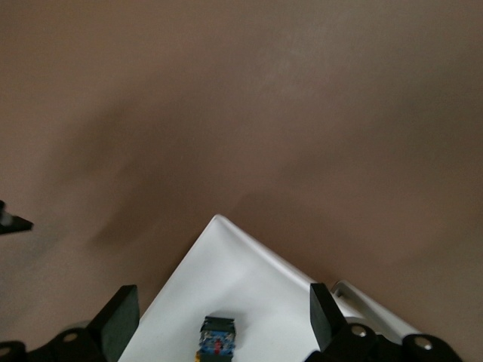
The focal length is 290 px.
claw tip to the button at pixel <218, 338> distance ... 0.229 meters.
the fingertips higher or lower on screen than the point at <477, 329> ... Higher.
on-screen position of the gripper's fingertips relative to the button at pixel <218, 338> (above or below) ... Above.
